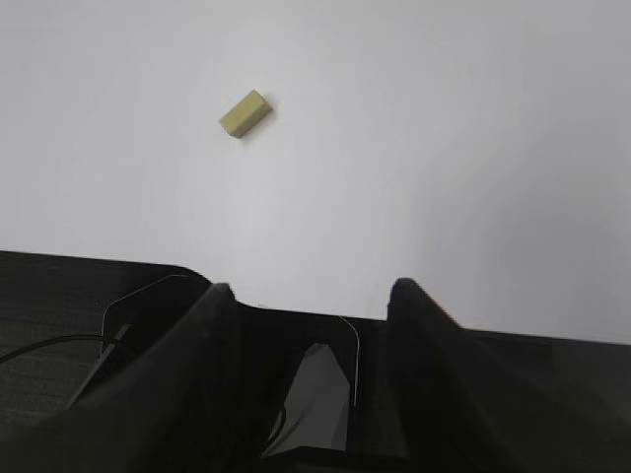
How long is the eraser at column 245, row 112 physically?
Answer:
It's about 31 millimetres long.
